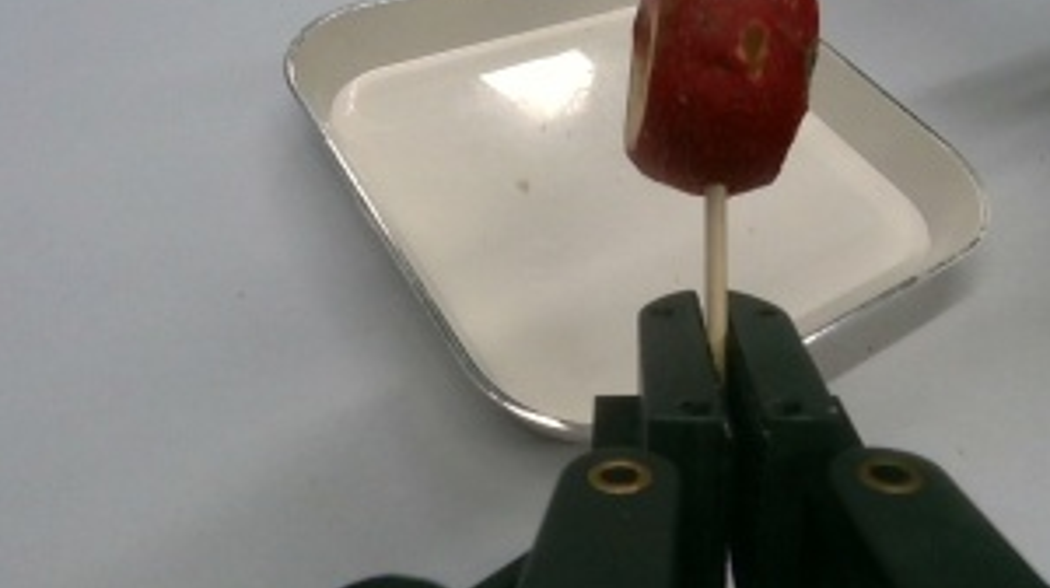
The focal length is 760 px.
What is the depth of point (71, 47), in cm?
21.0
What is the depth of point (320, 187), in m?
0.193
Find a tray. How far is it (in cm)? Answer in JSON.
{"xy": [460, 78], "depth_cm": 22.3}
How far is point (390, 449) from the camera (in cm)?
15.3
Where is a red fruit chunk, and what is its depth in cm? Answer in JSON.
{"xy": [726, 12], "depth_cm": 7.2}
